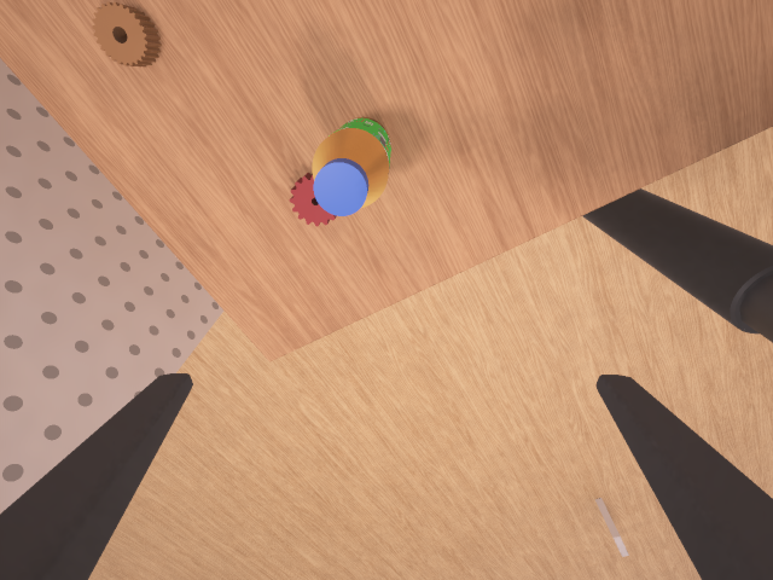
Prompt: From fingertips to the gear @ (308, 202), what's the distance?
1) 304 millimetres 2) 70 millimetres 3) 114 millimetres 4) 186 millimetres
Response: 1

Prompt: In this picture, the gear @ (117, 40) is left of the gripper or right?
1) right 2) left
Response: 2

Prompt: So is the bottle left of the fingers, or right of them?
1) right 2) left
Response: 2

